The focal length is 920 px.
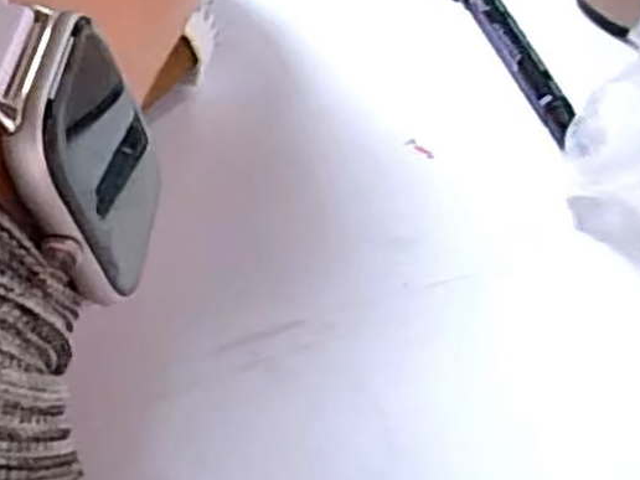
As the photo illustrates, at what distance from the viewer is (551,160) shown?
32.2 centimetres

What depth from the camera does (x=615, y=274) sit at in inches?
11.74

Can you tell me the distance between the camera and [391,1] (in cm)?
42.3

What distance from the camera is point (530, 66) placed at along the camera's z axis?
1.121 feet

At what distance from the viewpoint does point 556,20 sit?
1.303 ft

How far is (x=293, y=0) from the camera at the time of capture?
1.528 feet
